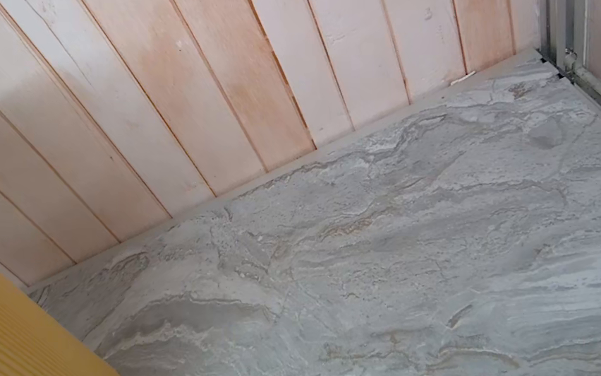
[INFO] Distance (the surface at (561, 65), the surface at (398, 117)): 18.0 centimetres.
[INFO] depth reading for the surface at (398, 86): 53.5 centimetres.
[INFO] larger camera distance the surface at (561, 65) or the surface at (591, 264): The surface at (561, 65).
[INFO] camera range to the surface at (446, 101): 51.5 centimetres.
[INFO] depth to the surface at (207, 130): 53.2 centimetres.
[INFO] the surface at (1, 108) depth estimate: 47.2 centimetres.
[INFO] distance camera to the surface at (398, 117): 53.2 centimetres.
